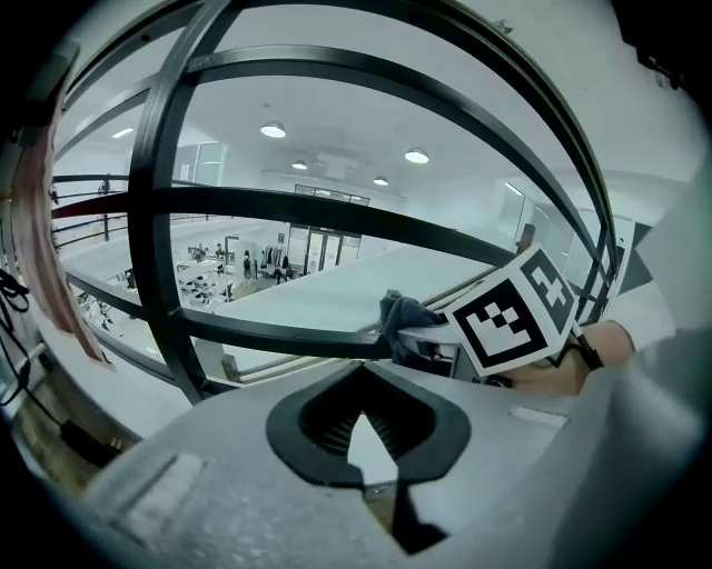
From where the picture was taken, the spot at (315, 242) is about 25 ft away.
Seen from the camera, of the spot at (364, 130) and the spot at (376, 156) the further one is the spot at (376, 156).
Between the spot at (444, 205) and the spot at (488, 185), the greater distance from the camera belongs to the spot at (444, 205).
The distance from the camera to the spot at (235, 167) is 12 ft.
The spot at (470, 287) appears at a camera distance of 7 ft.
